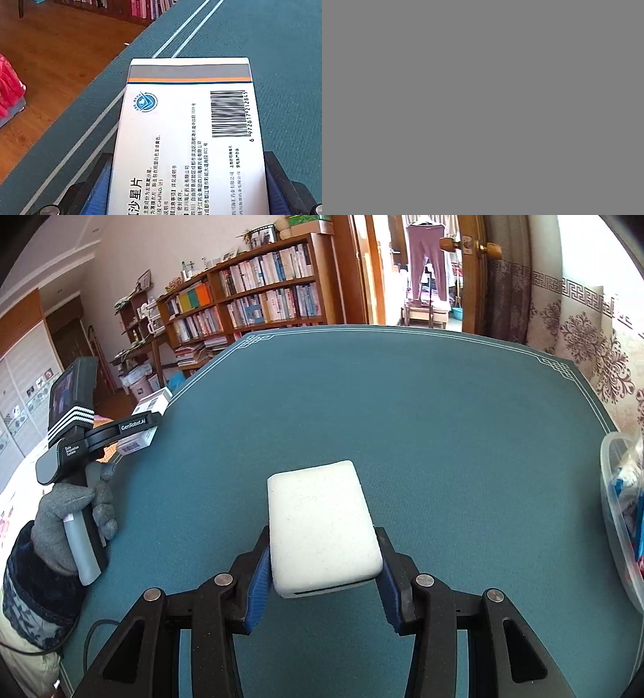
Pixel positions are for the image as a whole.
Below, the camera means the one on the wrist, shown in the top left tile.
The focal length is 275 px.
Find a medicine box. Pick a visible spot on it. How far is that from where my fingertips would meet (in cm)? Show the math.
Where the fingertips would meet: at (189, 157), depth ~ 13.1 cm
Medicine box: at (188, 165), depth ~ 10.8 cm
Ahead = object depth - fingertip depth = 10.8 - 13.1 = -2.3 cm
Right of the fingertips ~ 0.0 cm
Down from the fingertips ~ -0.3 cm
Total distance = sqrt(ahead**2 + right**2 + down**2) = sqrt((-2.3)**2 + 0.0**2 + (-0.3)**2) = 2.3 cm
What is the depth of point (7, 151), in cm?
94.2
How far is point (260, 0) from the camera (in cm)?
31.3
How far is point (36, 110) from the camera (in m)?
1.139
